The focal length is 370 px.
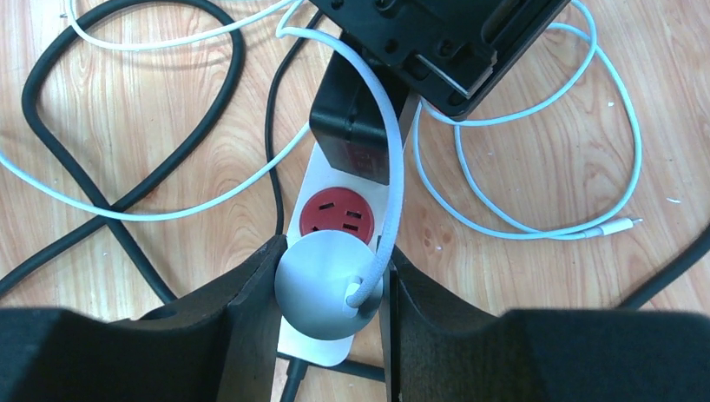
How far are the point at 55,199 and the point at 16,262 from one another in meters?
0.04

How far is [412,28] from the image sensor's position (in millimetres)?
94

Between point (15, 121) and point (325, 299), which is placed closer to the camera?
point (325, 299)

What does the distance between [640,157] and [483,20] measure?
0.19m

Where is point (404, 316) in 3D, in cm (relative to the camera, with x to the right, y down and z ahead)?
(1.1, 2.5, 8.2)

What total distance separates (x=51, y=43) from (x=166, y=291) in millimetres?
180

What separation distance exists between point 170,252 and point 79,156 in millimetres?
87

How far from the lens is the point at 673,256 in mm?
207

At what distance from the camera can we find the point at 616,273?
206mm

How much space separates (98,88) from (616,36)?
12.89 inches

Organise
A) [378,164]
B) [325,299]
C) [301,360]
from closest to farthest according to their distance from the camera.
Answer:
[325,299]
[378,164]
[301,360]

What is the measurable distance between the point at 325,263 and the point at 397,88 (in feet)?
0.20

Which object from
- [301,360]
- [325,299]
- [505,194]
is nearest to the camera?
[325,299]

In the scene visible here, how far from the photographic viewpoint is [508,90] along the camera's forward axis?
0.739ft

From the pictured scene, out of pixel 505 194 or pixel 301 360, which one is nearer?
pixel 301 360

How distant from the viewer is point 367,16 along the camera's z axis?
0.324 feet

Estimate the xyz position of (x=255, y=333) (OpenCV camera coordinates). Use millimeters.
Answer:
(-25, 33, 93)

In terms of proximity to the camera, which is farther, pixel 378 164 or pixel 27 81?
pixel 27 81

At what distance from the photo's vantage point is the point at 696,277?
0.20 meters

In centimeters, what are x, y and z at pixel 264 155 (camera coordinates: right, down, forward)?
(-5.5, -2.7, 22.3)

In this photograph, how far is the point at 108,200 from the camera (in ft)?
0.72

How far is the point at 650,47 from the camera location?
228 mm

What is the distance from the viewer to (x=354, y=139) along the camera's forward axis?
12.9cm
